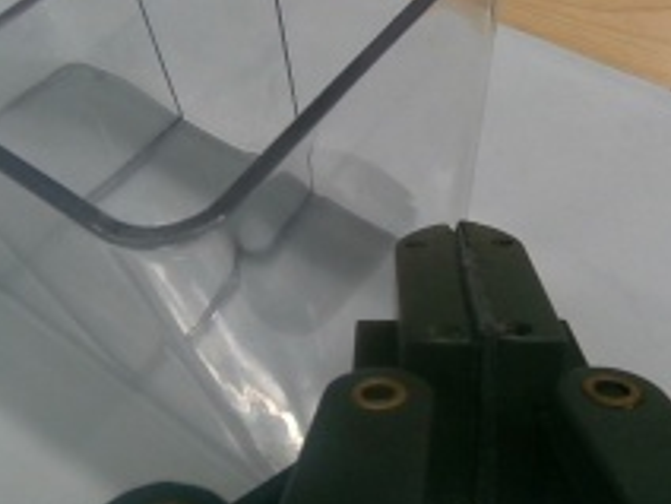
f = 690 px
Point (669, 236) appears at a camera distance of 6 inches.
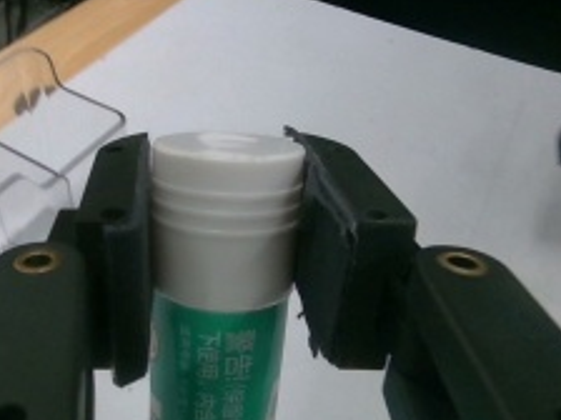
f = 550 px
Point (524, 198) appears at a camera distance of 15 inches.
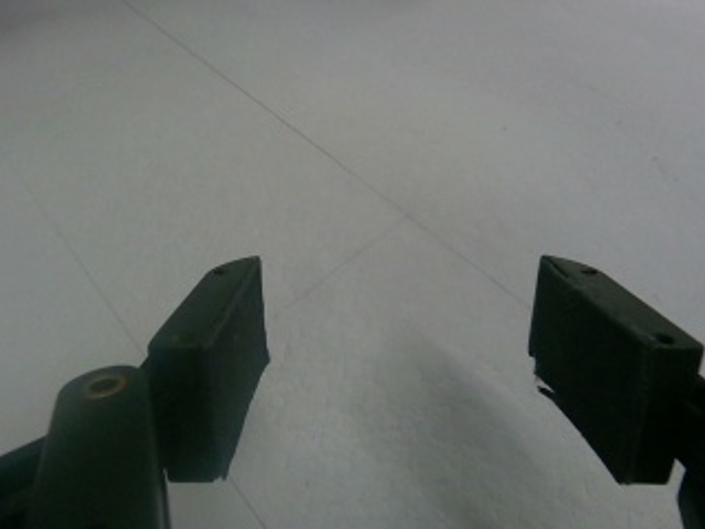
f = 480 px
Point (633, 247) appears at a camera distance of 6 inches.
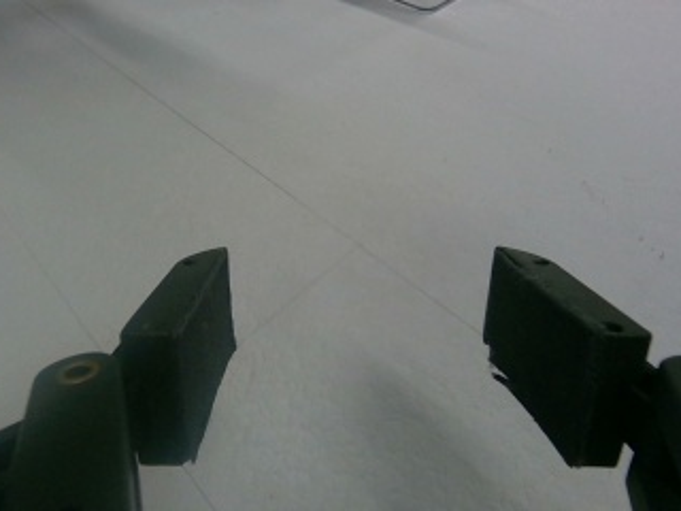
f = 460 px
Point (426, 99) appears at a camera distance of 9 inches.
